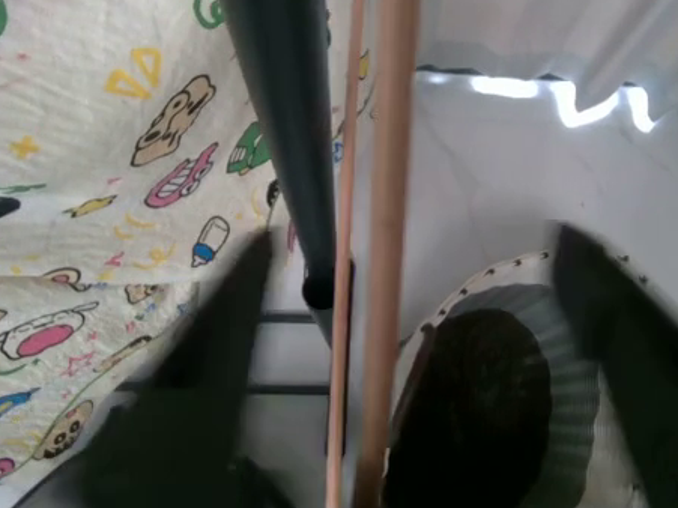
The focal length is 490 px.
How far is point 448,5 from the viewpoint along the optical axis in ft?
3.08

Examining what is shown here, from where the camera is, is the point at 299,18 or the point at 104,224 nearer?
the point at 299,18

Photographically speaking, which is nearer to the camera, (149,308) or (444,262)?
(149,308)

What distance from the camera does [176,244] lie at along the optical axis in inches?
12.67

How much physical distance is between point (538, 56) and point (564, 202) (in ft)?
1.11

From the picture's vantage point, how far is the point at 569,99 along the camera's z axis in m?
1.14

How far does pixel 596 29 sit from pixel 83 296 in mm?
1062

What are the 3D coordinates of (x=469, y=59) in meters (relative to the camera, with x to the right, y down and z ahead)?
(0.303, -0.449, 1.096)

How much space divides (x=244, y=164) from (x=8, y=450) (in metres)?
0.26

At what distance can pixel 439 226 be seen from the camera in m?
1.09

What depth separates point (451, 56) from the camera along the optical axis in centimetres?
109.8

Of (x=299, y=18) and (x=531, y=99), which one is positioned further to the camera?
(x=531, y=99)

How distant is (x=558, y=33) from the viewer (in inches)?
38.57

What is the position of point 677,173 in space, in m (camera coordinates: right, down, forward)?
(0.821, -0.195, 1.108)

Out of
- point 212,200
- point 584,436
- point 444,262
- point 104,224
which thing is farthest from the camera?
point 444,262

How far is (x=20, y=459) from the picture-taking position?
37.7 centimetres

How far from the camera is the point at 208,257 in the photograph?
0.36m

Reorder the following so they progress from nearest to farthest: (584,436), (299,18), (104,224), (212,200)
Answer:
(299,18) < (104,224) < (212,200) < (584,436)

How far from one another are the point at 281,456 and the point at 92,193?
2.818 feet

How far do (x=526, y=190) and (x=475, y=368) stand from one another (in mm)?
439

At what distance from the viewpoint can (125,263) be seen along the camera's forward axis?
0.30 m

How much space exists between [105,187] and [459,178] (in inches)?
37.91

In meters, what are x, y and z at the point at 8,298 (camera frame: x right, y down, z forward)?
(-0.163, 0.022, 0.253)
